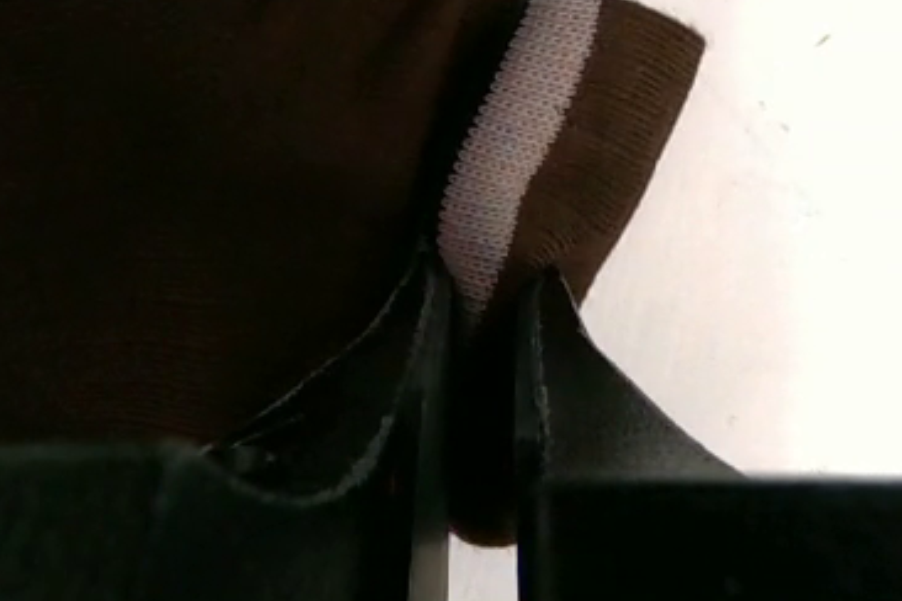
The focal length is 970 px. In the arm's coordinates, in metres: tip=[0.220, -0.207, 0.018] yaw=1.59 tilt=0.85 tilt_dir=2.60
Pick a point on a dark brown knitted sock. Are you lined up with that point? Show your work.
Dark brown knitted sock: at (119, 72)
Going straight down, the gripper lands at: (448, 254)
Offset right in the picture ≈ -0.051 m
Offset up in the picture ≈ 0.034 m
Picture right, in the arm's axes = (cos(yaw), sin(yaw)) = (cos(1.59), sin(1.59)) = (-0.019, 1.000)
Picture up, in the arm's axes = (-sin(yaw), cos(yaw)) = (-1.000, -0.019)
Move = offset right · picture right + offset up · picture up = -0.051 · (-0.019, 1.000) + 0.034 · (-1.000, -0.019) = (-0.033, -0.052) m
New position = tip + move = (0.220, -0.207) + (-0.033, -0.052) = (0.187, -0.259) m
Distance to move = √((-0.033)² + (-0.052)²) = 0.062 m
Lined up (within 0.02 m)? 0.062 ≥ 0.02, so no
